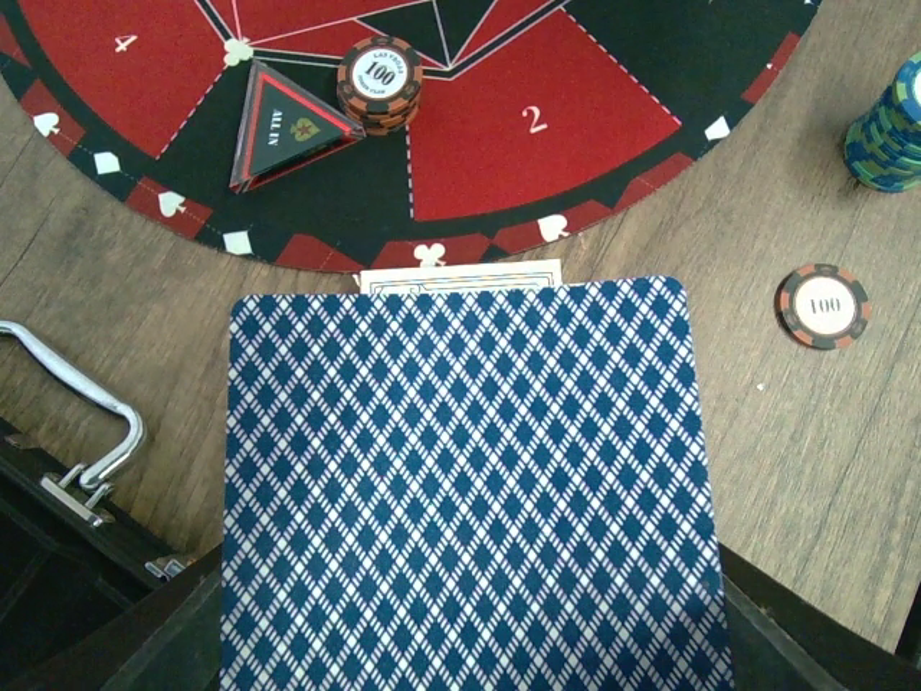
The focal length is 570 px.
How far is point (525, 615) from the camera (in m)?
0.068
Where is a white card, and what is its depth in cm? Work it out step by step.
Pixel: (523, 274)
Edge pixels: (360, 284), (560, 273)
Span in pixels = √((560 − 360)² + (284 − 273)²) = 200 px
Actual span ≈ 8.8 cm
Depth = focal length × actual span / span in pixels = 570 × 8.8 / 200 = 25.1 cm
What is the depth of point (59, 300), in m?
0.275
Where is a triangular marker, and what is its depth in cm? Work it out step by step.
Pixel: (289, 128)
Edge pixels: (241, 125), (344, 145)
Span in pixels = √((344 − 241)² + (145 − 125)²) = 105 px
Actual span ≈ 5.1 cm
Depth = focal length × actual span / span in pixels = 570 × 5.1 / 105 = 27.7 cm
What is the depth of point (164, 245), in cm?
27.7
